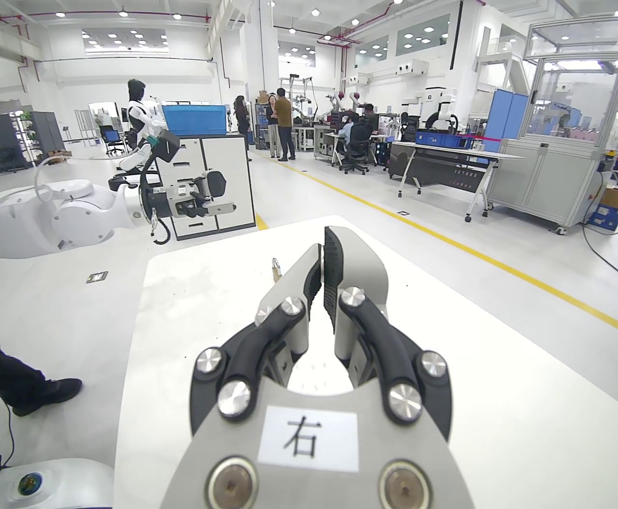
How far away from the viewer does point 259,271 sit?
1.846ft

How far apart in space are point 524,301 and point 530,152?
1.769 m

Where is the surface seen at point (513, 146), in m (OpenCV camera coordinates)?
(2.219, -1.018, 2.293)

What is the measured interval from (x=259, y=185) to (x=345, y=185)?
149.8 cm

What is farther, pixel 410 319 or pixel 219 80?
pixel 219 80

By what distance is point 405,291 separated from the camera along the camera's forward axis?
18.25 inches

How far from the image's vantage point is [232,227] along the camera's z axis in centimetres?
230.0

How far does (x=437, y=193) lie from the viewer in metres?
3.291

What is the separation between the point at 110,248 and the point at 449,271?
2.997 meters

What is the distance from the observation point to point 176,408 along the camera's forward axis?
29.3 cm

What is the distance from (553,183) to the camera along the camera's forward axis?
2065mm

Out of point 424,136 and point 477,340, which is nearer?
point 477,340

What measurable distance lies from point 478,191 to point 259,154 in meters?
5.507

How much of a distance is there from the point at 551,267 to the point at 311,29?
7557 millimetres

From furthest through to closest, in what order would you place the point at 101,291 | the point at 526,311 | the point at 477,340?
the point at 101,291, the point at 526,311, the point at 477,340

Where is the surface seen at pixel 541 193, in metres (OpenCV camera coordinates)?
(2.411, -0.501, 2.169)

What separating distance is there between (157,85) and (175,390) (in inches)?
316.33

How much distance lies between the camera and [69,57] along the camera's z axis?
498.4 centimetres

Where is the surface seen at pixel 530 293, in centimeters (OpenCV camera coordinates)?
(149.9, 34.2, 142.2)

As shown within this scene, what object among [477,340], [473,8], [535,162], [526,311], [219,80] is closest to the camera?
[477,340]

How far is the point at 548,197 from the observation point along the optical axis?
212.7cm

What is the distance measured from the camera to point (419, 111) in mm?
3853

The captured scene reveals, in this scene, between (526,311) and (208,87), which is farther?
(208,87)
